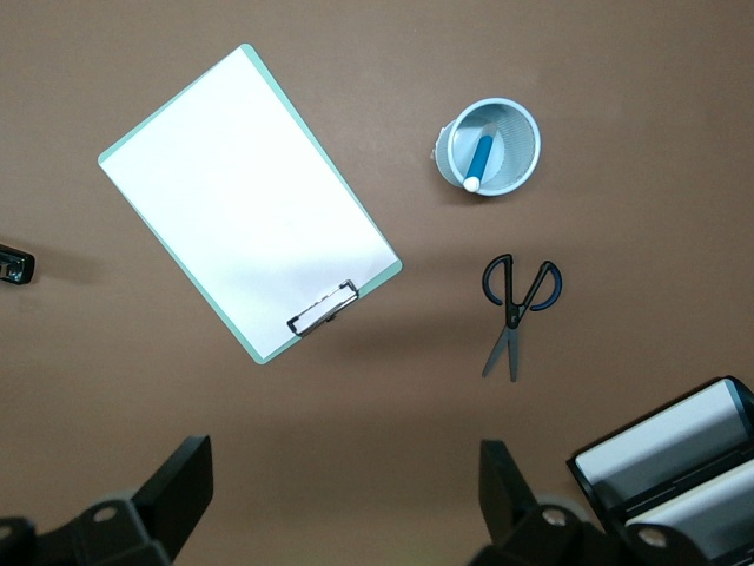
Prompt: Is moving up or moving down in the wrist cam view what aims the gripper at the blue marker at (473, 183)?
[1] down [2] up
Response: [2] up

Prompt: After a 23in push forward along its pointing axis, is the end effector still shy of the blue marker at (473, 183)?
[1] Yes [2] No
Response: [2] No

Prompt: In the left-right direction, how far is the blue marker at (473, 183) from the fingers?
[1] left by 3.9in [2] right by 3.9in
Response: [2] right by 3.9in

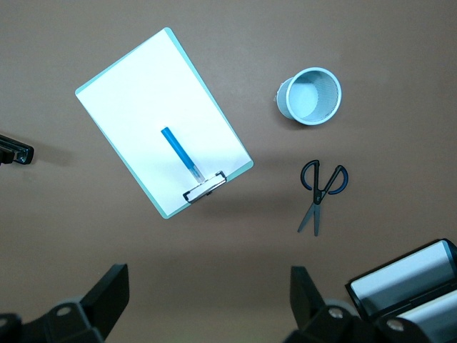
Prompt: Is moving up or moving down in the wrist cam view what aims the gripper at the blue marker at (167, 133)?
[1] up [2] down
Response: [1] up

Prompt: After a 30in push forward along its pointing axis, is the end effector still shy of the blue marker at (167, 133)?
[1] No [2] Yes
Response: [1] No

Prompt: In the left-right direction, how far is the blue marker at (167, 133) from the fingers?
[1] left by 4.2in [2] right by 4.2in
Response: [1] left by 4.2in

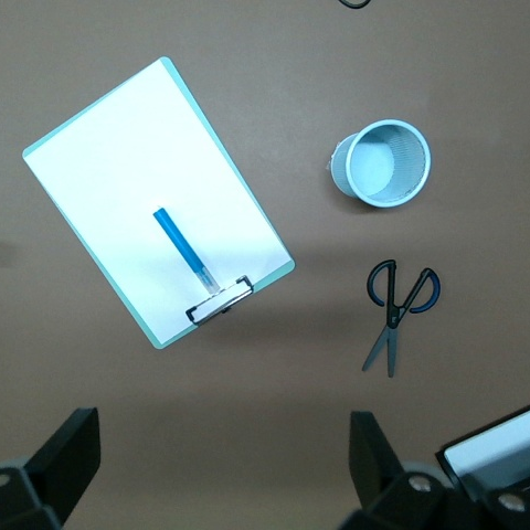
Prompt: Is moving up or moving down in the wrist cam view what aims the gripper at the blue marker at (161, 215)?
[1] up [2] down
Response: [1] up

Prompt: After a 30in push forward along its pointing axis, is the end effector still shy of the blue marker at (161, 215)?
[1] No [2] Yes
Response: [1] No

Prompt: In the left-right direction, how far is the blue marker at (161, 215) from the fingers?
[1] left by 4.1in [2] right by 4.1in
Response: [1] left by 4.1in

